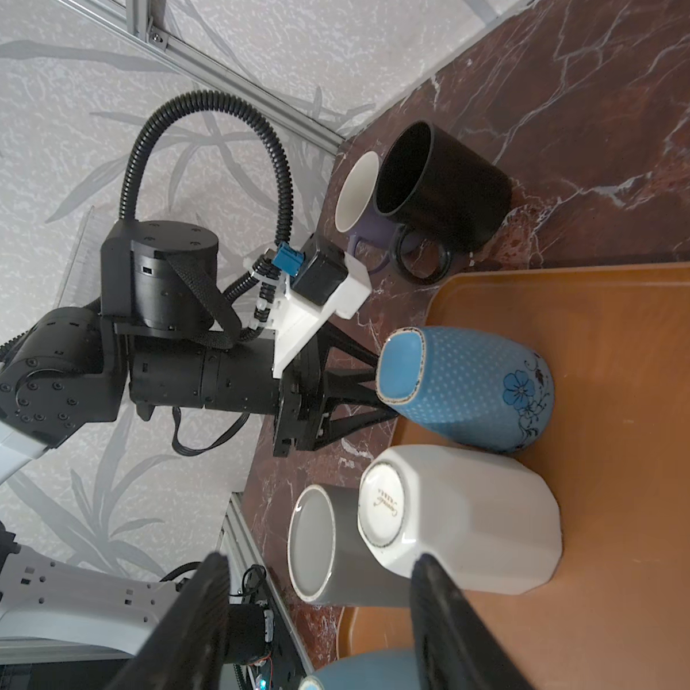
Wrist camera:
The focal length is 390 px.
1. Leaving out the nearer of the blue dotted mug @ x=464, y=382 and the lilac mug @ x=368, y=228 to the camera, is the lilac mug @ x=368, y=228 the one left?
yes
2. To push the blue dotted mug @ x=464, y=382 toward the gripper, which side of it should your hand go on, right or left, as seen from the camera?
right
3. After a left-right mirror of this image, would the blue dotted mug @ x=464, y=382 sit in the right or left half?
left
4. Which direction should the blue dotted mug @ x=464, y=382 be pushed, toward the camera or away from the camera, so it ends up the same distance from the lens as the lilac mug @ x=368, y=228?
away from the camera
